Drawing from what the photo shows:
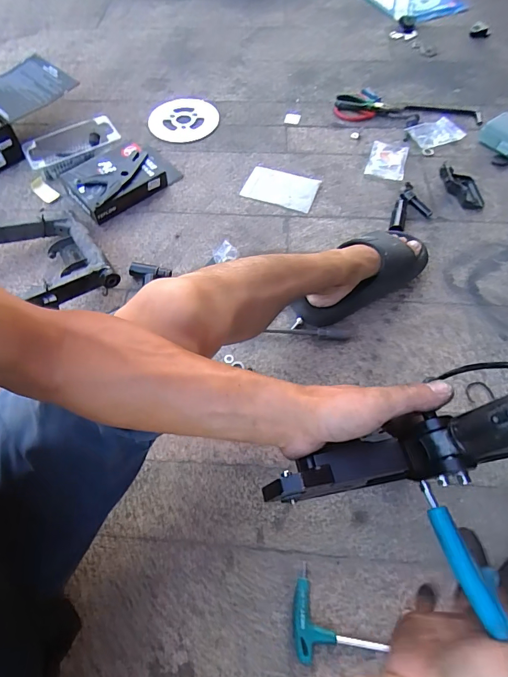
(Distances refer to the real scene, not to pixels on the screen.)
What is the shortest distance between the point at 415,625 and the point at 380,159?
838mm

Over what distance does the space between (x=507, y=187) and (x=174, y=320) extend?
2.748ft

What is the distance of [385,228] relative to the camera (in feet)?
2.562

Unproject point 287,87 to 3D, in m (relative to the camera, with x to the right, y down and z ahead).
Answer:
(0.080, -0.650, 1.003)

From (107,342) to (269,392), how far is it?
132 millimetres

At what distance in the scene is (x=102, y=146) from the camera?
2.616 ft

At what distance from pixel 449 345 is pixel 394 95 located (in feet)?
2.411

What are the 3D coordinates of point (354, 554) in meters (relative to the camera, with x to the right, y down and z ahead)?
(0.124, 0.275, 0.536)

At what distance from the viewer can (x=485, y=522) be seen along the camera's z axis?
56.5 centimetres

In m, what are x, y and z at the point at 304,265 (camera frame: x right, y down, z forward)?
(0.066, -0.105, 0.559)

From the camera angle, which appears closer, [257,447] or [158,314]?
[158,314]

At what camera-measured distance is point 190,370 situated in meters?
0.311

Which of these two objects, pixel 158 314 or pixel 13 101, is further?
pixel 13 101

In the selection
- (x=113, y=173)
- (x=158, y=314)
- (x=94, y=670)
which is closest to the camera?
(x=158, y=314)

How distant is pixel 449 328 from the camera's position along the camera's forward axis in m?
0.695

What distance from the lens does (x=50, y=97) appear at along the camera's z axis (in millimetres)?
803

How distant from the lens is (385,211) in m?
0.815

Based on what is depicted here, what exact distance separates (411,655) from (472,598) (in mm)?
65

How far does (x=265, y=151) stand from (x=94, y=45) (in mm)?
622

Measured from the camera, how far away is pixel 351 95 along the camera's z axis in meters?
0.970

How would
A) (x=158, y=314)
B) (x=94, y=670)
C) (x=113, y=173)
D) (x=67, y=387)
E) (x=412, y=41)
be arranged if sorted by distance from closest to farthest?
(x=67, y=387), (x=158, y=314), (x=94, y=670), (x=113, y=173), (x=412, y=41)

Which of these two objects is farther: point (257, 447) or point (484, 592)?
point (257, 447)

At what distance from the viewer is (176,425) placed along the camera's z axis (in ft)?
1.030
